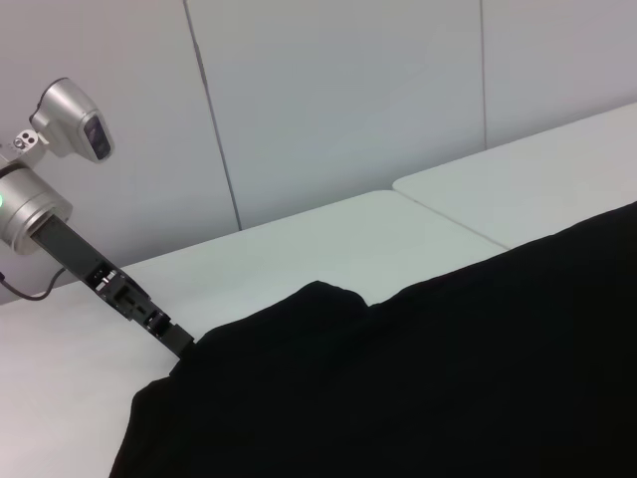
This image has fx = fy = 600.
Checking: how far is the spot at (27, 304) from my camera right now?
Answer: 0.679m
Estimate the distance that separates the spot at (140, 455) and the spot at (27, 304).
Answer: 0.336m
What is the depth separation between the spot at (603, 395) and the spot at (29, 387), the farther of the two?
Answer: 0.127m
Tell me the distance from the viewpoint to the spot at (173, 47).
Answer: 0.684m
